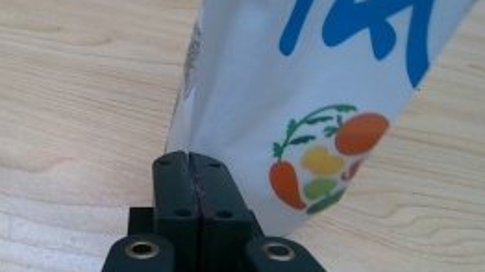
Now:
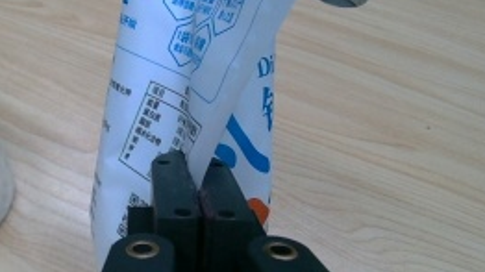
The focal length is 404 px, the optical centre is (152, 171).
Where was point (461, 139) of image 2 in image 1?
[455, 97]
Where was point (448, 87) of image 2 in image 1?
hidden
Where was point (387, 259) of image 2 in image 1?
[440, 241]
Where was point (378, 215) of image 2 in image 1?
[409, 191]
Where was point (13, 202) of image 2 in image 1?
out of view
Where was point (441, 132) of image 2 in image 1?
[433, 92]
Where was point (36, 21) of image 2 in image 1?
out of view
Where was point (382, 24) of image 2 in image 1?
out of view
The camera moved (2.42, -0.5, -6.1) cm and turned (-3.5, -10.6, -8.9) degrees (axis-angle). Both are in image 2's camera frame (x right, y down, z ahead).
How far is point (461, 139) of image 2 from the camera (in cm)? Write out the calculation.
In image 1: (455, 97)
Lens distortion: small
With the camera's turn undone = (455, 97) rotated by (3.5, 10.6, 8.9) degrees = (609, 119)
Shift in x = 609 - 461 = 148 px
Pixels from centre = 609 - 152 = 457 px
Depth = (focal length * move right - pixels from centre * move ahead) / shift = (404 * 2.42 - 457 * (-6.1)) / 148 = (977.68 - (-2787.7)) / 148 = 3765.38 / 148 = 25.4 cm
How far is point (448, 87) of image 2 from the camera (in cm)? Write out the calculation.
In image 1: hidden, so can't triangulate
Depth by eye ~ 28.3 cm
